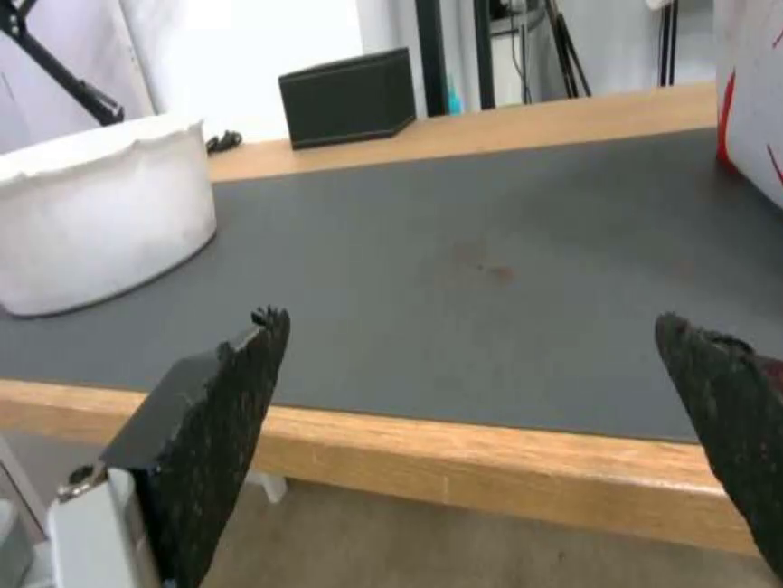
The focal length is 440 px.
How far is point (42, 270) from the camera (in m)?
0.373
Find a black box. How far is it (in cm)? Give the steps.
Position in the image: (357, 98)
Opposite edges: (286, 114), (413, 88)
Apparent span = √((413 − 286)² + (114 − 88)²) = 130 px
True span ≈ 22.6 cm
Distance = focal length × true span ÷ apparent span = 440 × 22.6 ÷ 130 = 76.5 cm
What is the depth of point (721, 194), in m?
0.352
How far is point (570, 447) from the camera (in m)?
0.197
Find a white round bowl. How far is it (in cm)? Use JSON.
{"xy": [107, 206], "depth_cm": 36.6}
